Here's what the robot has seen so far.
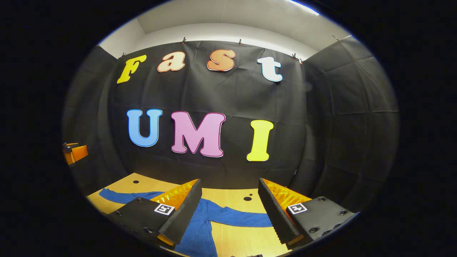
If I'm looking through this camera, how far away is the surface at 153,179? 71.7 centimetres
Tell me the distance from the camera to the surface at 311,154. 71.5 centimetres
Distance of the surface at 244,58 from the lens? 72.7 centimetres
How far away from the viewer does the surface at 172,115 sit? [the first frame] 66.7 centimetres
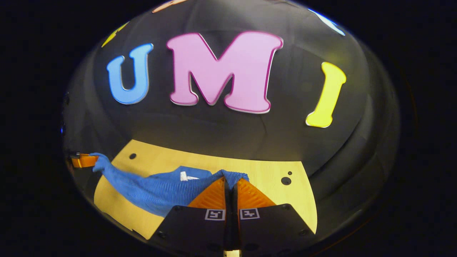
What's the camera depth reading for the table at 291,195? 38.1 centimetres
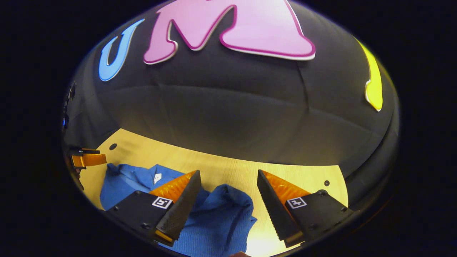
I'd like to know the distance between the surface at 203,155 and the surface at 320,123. 34.9 centimetres
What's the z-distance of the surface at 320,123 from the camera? 19.9 centimetres
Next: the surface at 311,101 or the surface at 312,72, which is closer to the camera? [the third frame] the surface at 312,72
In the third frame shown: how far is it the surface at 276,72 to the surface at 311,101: 9.6 centimetres
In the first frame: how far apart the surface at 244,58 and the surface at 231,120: 59.6 centimetres
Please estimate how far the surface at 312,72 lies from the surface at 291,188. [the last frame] 21.0 centimetres
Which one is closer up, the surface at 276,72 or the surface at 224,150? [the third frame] the surface at 276,72
